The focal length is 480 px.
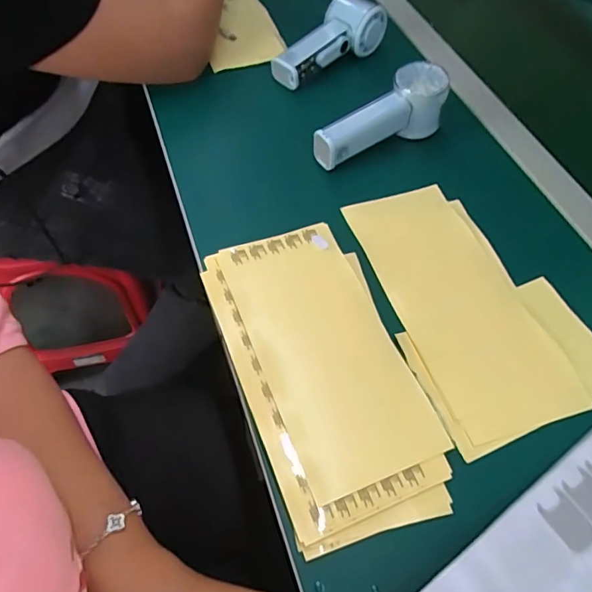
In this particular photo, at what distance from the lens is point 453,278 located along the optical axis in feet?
1.365

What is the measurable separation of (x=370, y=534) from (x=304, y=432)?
0.248 ft

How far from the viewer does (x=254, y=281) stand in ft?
1.315

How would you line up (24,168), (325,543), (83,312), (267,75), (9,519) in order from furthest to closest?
(83,312)
(24,168)
(267,75)
(325,543)
(9,519)

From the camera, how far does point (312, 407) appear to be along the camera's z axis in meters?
0.352

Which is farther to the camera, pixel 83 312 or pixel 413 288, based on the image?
pixel 83 312

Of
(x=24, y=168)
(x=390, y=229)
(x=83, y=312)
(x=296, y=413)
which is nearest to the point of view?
(x=296, y=413)

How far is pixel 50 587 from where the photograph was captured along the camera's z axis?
211 millimetres

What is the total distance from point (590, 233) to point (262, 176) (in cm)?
40.3

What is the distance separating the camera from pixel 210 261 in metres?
0.417

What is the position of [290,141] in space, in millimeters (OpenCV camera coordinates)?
(-8, -210, 643)

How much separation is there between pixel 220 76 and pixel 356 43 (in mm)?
168

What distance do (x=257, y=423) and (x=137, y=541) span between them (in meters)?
0.109

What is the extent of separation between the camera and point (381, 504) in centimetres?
32.0

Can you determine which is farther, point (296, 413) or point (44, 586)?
point (296, 413)

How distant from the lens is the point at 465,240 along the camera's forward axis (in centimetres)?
43.4

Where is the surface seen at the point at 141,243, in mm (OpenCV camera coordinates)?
(-231, -79, 710)

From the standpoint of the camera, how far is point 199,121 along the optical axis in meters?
0.597

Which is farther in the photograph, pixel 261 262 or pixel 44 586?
pixel 261 262

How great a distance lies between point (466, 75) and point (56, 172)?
580 millimetres

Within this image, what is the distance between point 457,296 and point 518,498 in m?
0.158

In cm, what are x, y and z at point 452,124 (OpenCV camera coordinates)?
(16.7, -18.3, 51.0)

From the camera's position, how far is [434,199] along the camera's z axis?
18.29 inches
